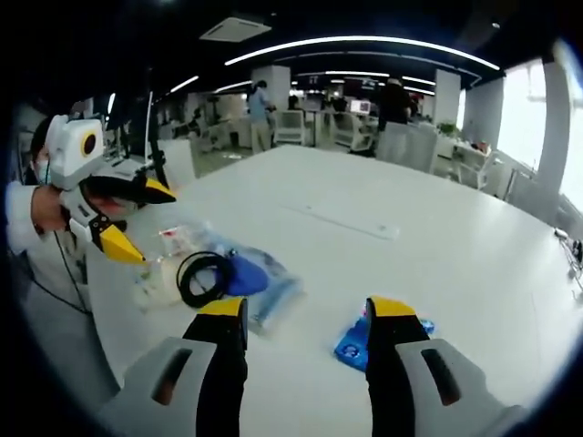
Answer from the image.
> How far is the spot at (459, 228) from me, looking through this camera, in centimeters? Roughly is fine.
42 centimeters from the camera.
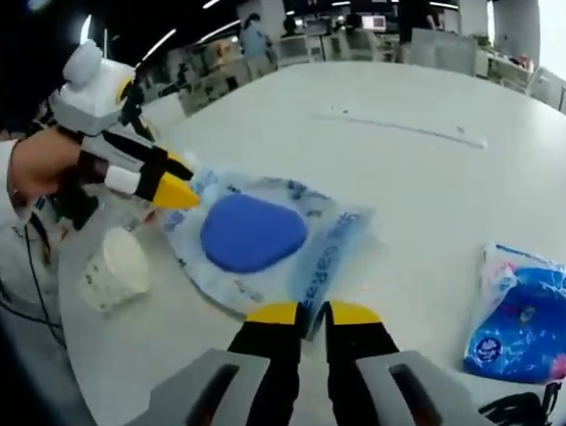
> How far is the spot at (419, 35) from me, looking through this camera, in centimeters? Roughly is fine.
79 centimeters from the camera.
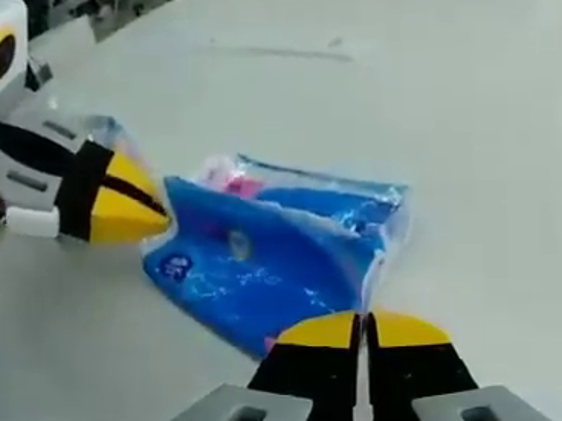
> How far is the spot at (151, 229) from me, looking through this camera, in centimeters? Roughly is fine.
17 centimeters from the camera.
